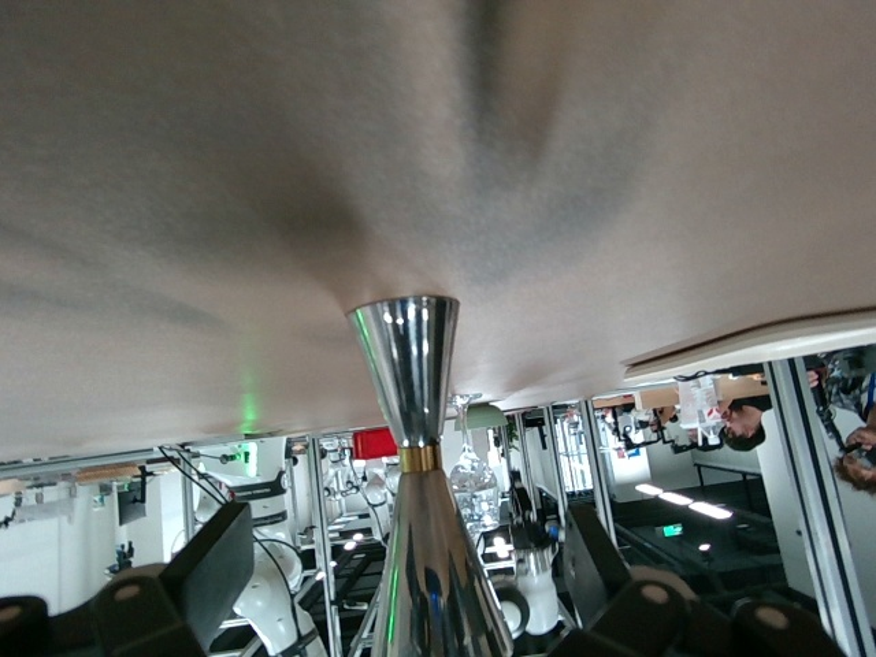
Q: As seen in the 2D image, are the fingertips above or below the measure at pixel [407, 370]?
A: In the 2D image, the fingertips are below the measure at pixel [407, 370].
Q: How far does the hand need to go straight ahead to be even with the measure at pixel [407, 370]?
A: Around 1.7 centimeters forward.
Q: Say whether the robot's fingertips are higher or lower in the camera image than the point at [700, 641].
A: The robot's fingertips are higher in the camera image.
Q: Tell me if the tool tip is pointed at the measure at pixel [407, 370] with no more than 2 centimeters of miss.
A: No
